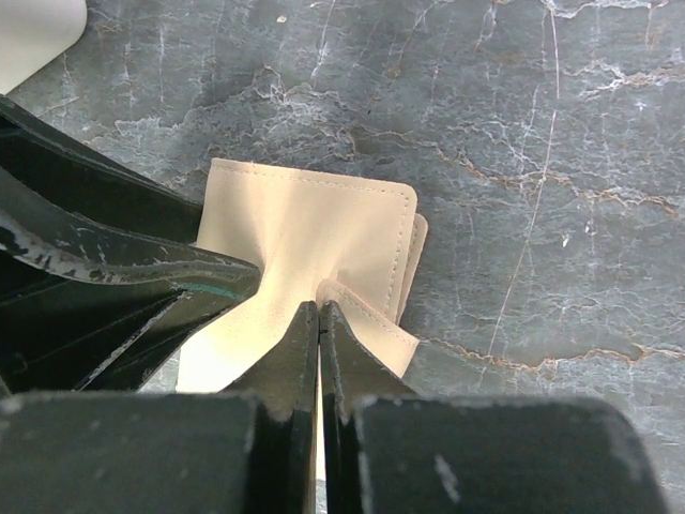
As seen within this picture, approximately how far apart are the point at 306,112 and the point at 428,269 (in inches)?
2.74

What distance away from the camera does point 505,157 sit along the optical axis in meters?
0.152

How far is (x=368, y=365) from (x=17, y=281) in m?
0.067

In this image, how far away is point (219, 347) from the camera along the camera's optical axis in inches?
6.82

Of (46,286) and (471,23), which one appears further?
(471,23)

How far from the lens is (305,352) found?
99 millimetres

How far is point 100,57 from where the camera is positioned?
177mm

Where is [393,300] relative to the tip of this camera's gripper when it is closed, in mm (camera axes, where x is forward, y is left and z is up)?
(6, -24, 3)

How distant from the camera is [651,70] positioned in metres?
0.140

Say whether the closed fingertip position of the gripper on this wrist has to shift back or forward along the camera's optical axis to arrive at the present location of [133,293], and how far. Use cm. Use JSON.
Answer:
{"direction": "back", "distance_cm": 3.8}

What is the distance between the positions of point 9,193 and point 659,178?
0.165 metres

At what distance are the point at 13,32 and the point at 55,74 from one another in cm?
3.1

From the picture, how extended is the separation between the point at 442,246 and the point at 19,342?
12.3 cm

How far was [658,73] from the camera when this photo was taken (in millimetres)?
140

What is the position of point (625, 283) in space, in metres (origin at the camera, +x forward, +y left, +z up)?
(0.149, -0.090, -0.008)

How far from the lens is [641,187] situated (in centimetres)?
14.5

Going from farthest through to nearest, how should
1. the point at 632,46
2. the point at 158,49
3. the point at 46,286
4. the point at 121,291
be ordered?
1. the point at 158,49
2. the point at 632,46
3. the point at 121,291
4. the point at 46,286

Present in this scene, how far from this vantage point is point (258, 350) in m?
0.169

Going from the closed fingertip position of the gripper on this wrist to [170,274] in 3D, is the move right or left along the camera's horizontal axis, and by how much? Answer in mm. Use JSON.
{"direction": "left", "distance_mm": 34}

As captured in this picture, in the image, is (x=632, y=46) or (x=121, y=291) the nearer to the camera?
(x=121, y=291)

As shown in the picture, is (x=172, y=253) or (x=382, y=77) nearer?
(x=172, y=253)

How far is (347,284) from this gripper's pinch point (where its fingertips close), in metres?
0.014

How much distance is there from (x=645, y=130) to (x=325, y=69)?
103 mm

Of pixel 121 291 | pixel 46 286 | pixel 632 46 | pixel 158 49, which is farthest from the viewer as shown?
pixel 158 49

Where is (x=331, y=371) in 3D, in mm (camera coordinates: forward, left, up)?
(90, 2, -22)

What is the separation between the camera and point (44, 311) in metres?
0.091

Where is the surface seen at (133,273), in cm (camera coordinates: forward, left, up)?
(9.4, 4.3, -0.3)
